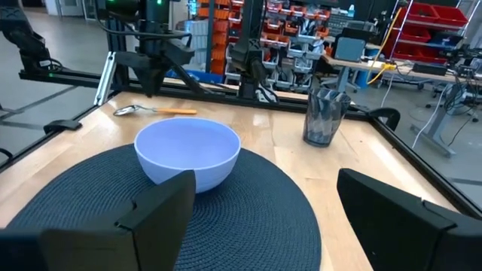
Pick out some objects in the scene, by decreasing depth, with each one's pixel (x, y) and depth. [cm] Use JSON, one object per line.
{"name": "red storage bin", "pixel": [403, 51], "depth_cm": 371.1}
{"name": "red storage bin", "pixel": [428, 54], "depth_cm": 368.5}
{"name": "red storage bin", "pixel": [409, 32], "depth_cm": 368.5}
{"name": "red storage bin", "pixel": [418, 11], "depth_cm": 366.5}
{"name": "red storage bin", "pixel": [450, 16], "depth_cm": 365.6}
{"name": "orange storage bin", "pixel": [217, 66], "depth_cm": 264.1}
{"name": "orange storage bin", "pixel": [202, 12], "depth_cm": 257.8}
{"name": "orange storage bin", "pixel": [219, 25], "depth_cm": 249.2}
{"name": "orange storage bin", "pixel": [221, 14], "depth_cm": 245.2}
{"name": "gray storage bin", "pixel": [287, 84], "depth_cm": 225.6}
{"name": "gray storage bin", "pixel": [302, 65], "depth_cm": 216.7}
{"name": "gray storage bin", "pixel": [291, 53], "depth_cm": 212.1}
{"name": "orange storage bin", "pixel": [322, 31], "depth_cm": 210.2}
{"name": "dark patterned cup", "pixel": [326, 110], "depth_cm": 50.3}
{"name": "light purple bowl", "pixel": [166, 148], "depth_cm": 39.6}
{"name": "dark blue round placemat", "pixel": [257, 218], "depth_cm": 33.3}

